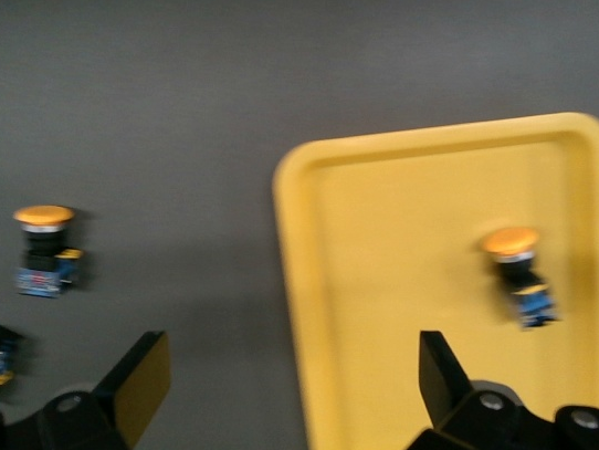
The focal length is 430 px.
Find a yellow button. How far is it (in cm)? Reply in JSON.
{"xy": [515, 240], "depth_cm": 34.8}
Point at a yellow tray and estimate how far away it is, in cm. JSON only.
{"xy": [385, 215], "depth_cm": 37.4}
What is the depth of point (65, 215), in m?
0.375
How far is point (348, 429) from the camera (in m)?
0.408
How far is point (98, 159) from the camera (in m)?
0.379
